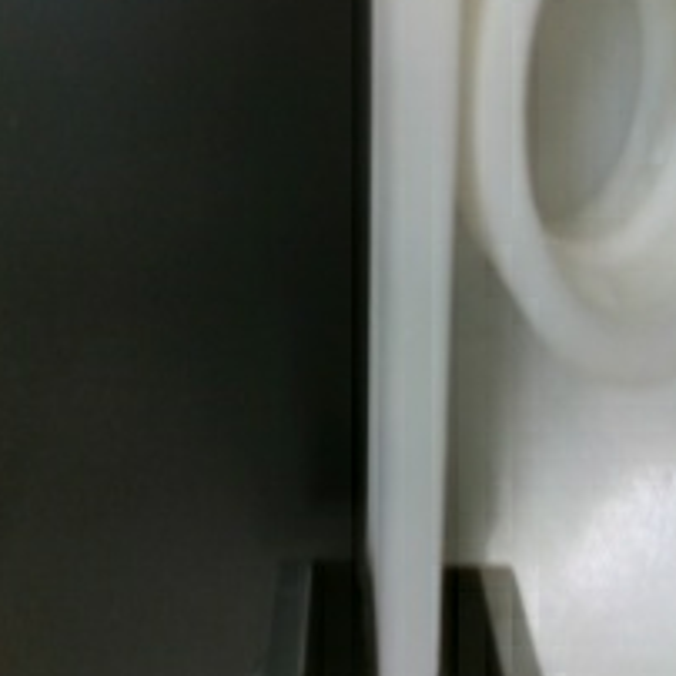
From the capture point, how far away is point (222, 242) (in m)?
0.10

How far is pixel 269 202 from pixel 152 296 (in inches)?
0.94

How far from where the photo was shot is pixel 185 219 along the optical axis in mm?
97

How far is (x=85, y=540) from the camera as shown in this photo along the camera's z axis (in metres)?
0.11

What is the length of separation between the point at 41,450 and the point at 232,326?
0.130ft

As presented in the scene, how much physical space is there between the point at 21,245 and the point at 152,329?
24 mm

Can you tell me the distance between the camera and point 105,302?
0.326 ft

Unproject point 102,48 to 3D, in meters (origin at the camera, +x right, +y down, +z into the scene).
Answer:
(-0.040, -0.028, 0.092)

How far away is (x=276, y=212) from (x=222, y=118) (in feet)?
0.04

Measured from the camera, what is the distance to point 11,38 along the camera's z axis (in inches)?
3.59

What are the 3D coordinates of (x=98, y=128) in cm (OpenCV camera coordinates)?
(-4.2, -2.1, 9.4)

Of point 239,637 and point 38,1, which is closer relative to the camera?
point 38,1

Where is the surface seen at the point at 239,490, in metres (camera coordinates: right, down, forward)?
(-0.020, 0.017, 0.106)

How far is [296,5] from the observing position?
0.299 ft

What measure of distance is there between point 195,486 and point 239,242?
29 mm

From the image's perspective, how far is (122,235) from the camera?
0.10 meters

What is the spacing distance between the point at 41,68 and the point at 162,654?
67 millimetres

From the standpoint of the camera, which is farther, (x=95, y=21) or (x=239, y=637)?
(x=239, y=637)

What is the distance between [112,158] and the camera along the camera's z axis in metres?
0.10

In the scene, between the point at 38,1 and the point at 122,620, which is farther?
the point at 122,620

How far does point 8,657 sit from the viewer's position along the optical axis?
0.11m
